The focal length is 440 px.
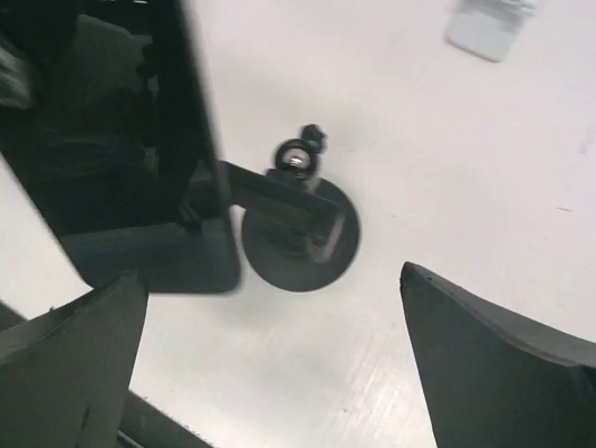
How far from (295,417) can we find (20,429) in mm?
327

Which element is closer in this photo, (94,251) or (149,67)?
(149,67)

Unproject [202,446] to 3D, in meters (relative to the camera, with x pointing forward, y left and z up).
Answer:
(0.366, 0.082, -0.189)

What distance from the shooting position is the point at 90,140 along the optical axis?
114mm

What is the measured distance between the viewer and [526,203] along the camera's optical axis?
423 millimetres

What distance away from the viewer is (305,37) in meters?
0.476

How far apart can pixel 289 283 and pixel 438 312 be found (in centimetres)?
28.7

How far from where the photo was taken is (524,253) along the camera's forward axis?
410mm

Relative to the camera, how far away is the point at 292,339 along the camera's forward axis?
0.389 meters

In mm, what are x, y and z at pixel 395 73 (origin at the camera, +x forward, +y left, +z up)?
(462, -102, 159)

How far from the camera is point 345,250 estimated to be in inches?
16.01

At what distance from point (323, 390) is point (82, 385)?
1.012 feet

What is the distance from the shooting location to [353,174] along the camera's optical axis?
0.432 metres

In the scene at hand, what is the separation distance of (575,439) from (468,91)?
44.8cm

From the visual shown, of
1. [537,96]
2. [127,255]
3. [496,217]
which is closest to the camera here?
[127,255]

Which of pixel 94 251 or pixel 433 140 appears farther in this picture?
pixel 433 140

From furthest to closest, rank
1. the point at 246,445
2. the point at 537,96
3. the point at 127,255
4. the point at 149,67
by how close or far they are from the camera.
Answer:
the point at 537,96 > the point at 246,445 > the point at 127,255 > the point at 149,67

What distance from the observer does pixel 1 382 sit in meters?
0.069

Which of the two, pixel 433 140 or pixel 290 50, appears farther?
pixel 290 50

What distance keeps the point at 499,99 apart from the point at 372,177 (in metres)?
0.158

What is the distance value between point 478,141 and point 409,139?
6.8cm

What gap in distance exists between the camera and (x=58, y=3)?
0.091m

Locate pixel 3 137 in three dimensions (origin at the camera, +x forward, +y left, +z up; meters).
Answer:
(0.118, 0.083, 0.024)
